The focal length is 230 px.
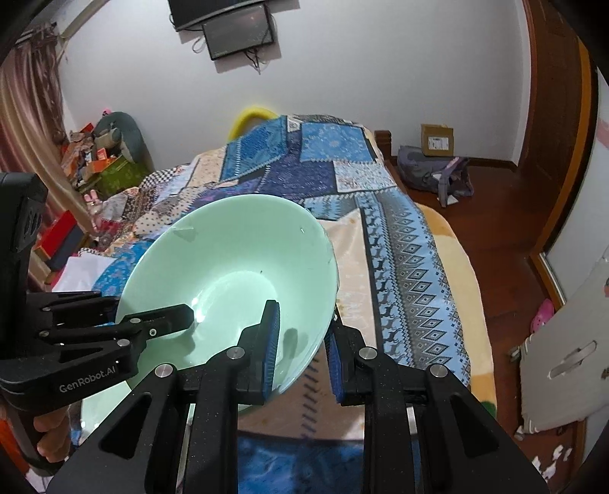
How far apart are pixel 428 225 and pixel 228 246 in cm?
23.7

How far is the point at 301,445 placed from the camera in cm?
15.5

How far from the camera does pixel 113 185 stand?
119.6 cm

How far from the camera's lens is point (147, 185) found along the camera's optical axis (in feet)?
3.03

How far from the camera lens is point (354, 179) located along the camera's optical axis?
0.47 meters

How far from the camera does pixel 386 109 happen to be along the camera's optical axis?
1.22 metres

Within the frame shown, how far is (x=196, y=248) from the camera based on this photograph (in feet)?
0.54

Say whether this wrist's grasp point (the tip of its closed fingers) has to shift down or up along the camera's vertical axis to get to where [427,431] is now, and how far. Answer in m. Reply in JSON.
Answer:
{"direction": "down", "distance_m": 0.018}

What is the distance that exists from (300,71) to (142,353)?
1495 millimetres

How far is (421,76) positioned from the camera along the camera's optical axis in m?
1.00

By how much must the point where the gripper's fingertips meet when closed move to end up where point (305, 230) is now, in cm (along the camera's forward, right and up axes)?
(0.2, 0.3, 4.9)

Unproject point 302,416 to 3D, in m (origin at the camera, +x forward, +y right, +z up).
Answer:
(0.174, 0.004, -0.147)

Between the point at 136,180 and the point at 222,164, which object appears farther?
the point at 136,180

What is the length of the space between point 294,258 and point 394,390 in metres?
0.10

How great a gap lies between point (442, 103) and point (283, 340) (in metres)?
1.72

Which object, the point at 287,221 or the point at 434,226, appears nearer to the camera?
the point at 287,221

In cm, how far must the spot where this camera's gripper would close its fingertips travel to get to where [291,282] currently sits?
2.3

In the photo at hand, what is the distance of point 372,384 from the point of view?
0.06 metres

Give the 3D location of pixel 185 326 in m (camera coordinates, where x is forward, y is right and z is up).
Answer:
(0.140, -0.076, -0.049)

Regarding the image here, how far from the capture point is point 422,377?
64mm

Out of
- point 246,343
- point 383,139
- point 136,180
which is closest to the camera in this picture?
point 246,343

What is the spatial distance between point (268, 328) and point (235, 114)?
1565mm

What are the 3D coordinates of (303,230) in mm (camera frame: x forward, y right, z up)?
(132, 3, 13)

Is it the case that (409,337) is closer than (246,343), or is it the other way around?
(246,343)

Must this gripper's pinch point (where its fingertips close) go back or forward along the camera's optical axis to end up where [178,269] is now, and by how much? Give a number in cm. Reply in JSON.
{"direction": "forward", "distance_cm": 2.8}

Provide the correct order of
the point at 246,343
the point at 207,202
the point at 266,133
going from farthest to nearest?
the point at 266,133, the point at 207,202, the point at 246,343

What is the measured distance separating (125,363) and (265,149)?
0.69m
